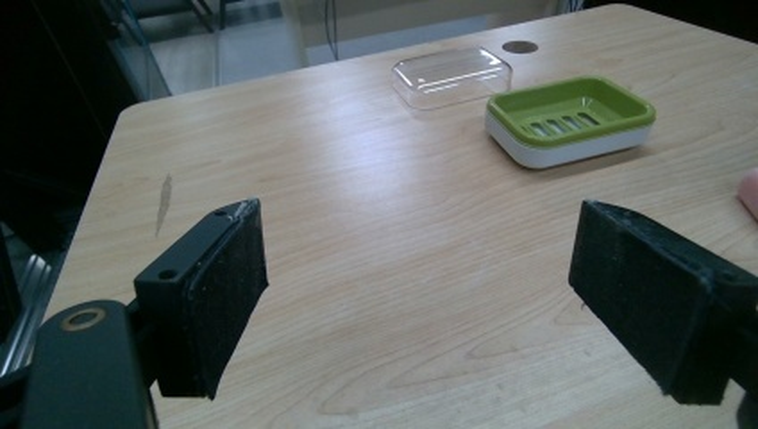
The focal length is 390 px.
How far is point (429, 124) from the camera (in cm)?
41.7
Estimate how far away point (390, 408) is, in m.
0.210
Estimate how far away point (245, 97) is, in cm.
50.9
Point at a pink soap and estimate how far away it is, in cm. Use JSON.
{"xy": [748, 185], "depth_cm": 29.2}
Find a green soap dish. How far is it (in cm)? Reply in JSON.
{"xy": [558, 122], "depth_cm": 37.8}
